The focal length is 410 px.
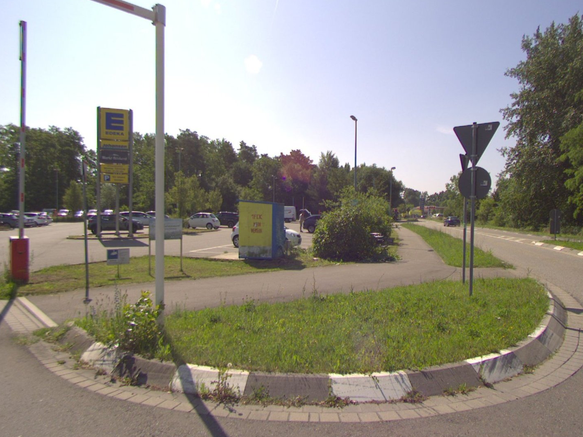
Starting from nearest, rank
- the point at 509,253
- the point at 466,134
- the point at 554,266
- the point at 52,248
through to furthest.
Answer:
the point at 466,134 < the point at 554,266 < the point at 509,253 < the point at 52,248

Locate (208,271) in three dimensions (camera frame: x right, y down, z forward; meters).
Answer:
(-2.51, 1.56, 12.36)

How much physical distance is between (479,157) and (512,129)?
41417 millimetres

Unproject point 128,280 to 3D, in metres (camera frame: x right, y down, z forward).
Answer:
(-4.16, 1.52, 10.46)

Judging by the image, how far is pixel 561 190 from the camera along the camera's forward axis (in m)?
39.1

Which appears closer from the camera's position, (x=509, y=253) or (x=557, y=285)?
(x=557, y=285)

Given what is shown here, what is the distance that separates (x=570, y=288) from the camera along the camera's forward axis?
923 centimetres

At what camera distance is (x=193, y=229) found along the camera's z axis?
35949 millimetres

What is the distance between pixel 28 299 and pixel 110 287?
1.70m

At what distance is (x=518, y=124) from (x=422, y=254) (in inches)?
1258

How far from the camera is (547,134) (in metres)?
41.5

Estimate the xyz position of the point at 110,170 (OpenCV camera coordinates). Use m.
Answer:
(-11.52, -2.94, 26.12)

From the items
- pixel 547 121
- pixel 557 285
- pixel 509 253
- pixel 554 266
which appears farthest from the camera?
pixel 547 121

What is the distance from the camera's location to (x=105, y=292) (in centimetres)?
878

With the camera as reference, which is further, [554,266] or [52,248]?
[52,248]

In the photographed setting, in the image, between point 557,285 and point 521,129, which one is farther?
point 521,129

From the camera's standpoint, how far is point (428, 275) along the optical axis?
38.8 feet

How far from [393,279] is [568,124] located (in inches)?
1273

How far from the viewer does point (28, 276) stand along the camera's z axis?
10093 millimetres

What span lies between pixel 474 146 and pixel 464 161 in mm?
1873

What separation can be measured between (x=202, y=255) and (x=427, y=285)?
407 inches

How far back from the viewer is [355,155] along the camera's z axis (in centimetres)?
2713

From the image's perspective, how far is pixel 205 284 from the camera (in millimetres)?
9901
